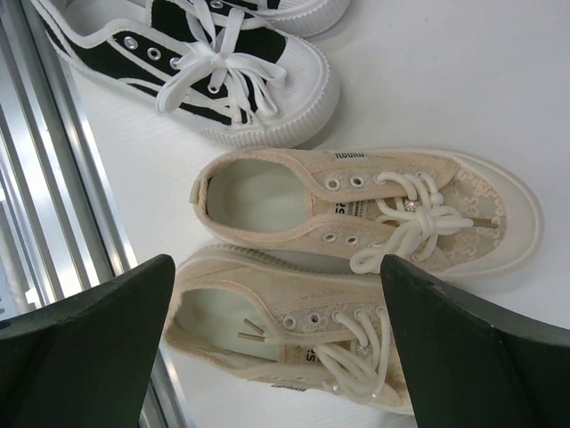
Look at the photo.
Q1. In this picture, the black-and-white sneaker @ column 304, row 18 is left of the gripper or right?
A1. Right!

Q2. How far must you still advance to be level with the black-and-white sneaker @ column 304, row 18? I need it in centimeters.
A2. I'd say 20.7 cm.

